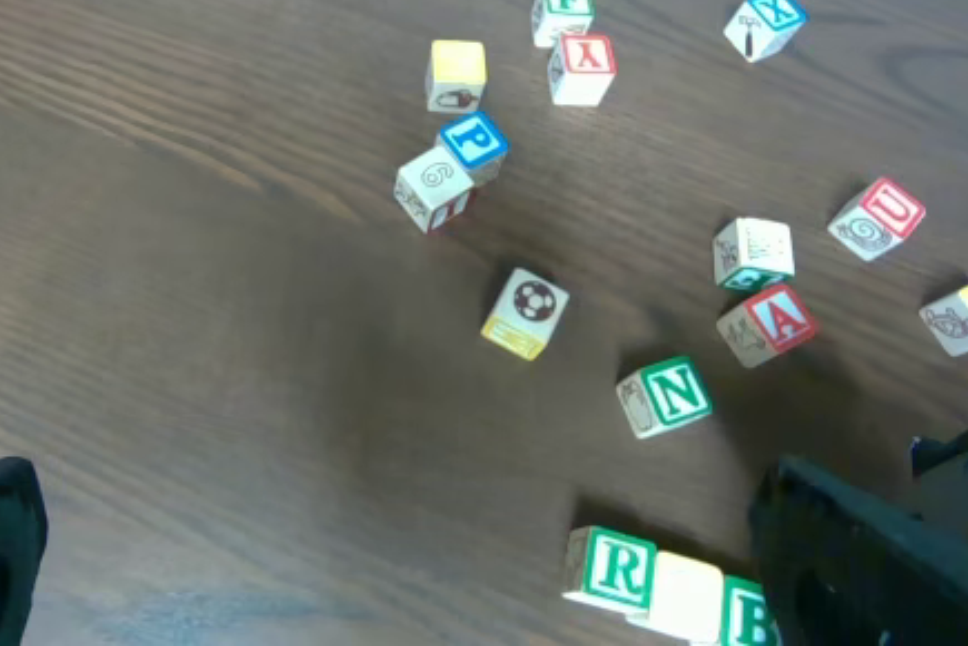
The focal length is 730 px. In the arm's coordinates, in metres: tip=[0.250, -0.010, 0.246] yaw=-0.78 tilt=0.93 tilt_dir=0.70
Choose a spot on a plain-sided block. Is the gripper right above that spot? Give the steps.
Plain-sided block: at (528, 310)
Where the gripper would land: (323, 577)
Gap right in the picture ~ 0.093 m
Gap up in the picture ~ 0.119 m
Picture right, in the arm's axes = (cos(yaw), sin(yaw)) = (cos(-0.78), sin(-0.78)) = (0.711, -0.703)
Picture up, in the arm's axes = (-sin(yaw), cos(yaw)) = (0.703, 0.711)
Move = gap right * picture right + gap up * picture up = 0.093 * (0.711, -0.703) + 0.119 * (0.703, 0.711) = (0.150, 0.019) m
New position = tip + move = (0.250, -0.010) + (0.150, 0.019) = (0.400, 0.009) m
Length of the move = sqrt(0.150**2 + 0.019**2) = 0.151 m
Lined up (within 0.02 m)? 0.151 >= 0.02, so no
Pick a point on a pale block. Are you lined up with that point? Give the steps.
Pale block: at (662, 390)
Where the gripper would land: (323, 577)
Gap right in the picture ~ 0.155 m
Gap up in the picture ~ 0.080 m
Picture right, in the arm's axes = (cos(yaw), sin(yaw)) = (cos(-0.78), sin(-0.78)) = (0.711, -0.703)
Picture up, in the arm's axes = (-sin(yaw), cos(yaw)) = (0.703, 0.711)
Move = gap right * picture right + gap up * picture up = 0.155 * (0.711, -0.703) + 0.080 * (0.703, 0.711) = (0.166, -0.052) m
New position = tip + move = (0.250, -0.010) + (0.166, -0.052) = (0.416, -0.062) m
Length of the move = sqrt(0.166**2 + (-0.052)**2) = 0.174 m
Lined up (within 0.02 m)? 0.174 >= 0.02, so no
